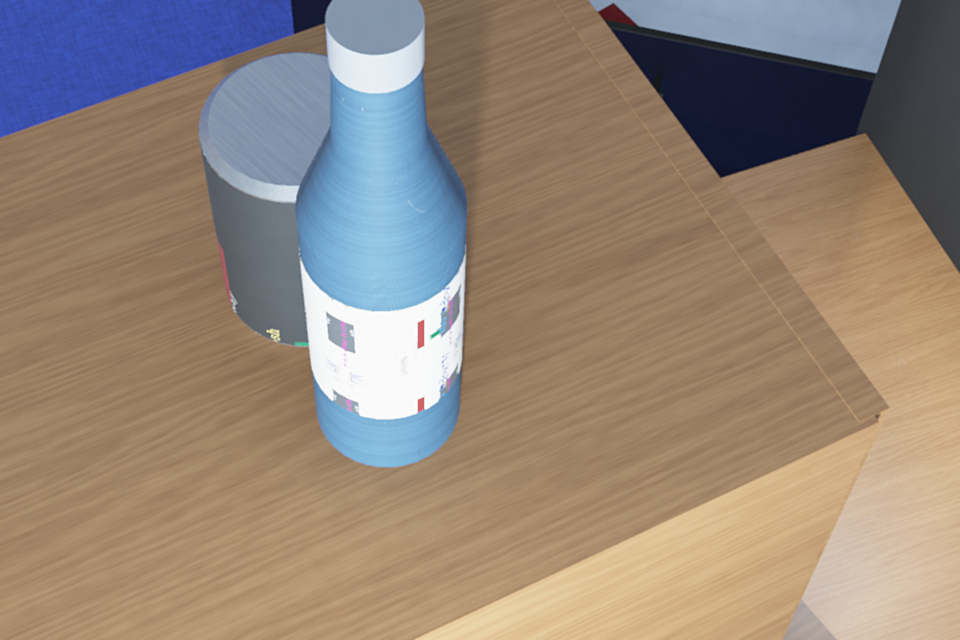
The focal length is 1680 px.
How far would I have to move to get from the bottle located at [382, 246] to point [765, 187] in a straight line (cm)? Measured in 3D, the distance from the bottle located at [382, 246] to point [765, 187] is 96.7 cm.
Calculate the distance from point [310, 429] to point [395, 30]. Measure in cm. Measured point to point, point [310, 429] and point [395, 30] are 23.4 cm apart.
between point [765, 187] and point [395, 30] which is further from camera Given point [765, 187] and point [395, 30], the farther one from the lens is point [765, 187].
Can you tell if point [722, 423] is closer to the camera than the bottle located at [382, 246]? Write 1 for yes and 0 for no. 0
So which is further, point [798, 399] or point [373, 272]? Of point [798, 399] and point [373, 272], the one with the larger depth is point [798, 399].
